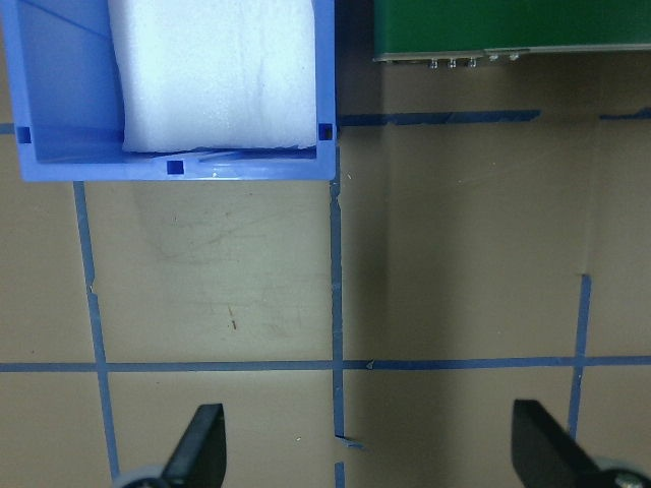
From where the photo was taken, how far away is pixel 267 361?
0.471m

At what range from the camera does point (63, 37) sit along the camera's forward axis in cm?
32.6

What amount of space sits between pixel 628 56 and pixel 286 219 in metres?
0.329

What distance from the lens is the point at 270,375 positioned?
47.4cm

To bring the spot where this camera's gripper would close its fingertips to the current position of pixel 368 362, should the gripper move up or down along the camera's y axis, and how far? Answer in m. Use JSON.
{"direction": "down", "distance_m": 0.060}

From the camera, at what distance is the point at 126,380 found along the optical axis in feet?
1.568

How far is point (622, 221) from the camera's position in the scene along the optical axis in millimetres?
433

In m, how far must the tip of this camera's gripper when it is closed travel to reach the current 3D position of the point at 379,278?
0.292

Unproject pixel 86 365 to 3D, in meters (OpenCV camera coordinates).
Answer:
(-0.246, 0.124, 0.475)

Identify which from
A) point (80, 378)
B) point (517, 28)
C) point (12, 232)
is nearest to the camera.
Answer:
point (517, 28)

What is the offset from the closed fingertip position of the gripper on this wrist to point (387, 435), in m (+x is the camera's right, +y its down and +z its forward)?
(0.047, 0.141, 0.326)

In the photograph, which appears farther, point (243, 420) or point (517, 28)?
point (243, 420)

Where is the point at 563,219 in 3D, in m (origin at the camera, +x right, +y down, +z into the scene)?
(0.215, -0.022, 0.434)

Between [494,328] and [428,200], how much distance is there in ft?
0.471

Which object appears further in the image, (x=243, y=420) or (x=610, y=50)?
(x=243, y=420)

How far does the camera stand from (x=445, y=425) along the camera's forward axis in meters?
0.483

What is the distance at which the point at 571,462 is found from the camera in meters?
0.111

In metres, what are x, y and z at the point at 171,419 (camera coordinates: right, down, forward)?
(-0.164, 0.183, 0.487)

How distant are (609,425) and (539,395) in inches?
3.25

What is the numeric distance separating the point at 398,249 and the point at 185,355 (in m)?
0.236

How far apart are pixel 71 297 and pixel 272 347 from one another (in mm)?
201

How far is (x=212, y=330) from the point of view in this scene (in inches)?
18.28

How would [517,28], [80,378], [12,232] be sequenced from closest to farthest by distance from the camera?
[517,28] → [12,232] → [80,378]

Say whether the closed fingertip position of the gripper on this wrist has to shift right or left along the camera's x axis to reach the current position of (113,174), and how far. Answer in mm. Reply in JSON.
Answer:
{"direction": "left", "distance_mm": 147}

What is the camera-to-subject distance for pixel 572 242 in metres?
0.439

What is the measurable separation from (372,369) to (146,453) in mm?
256
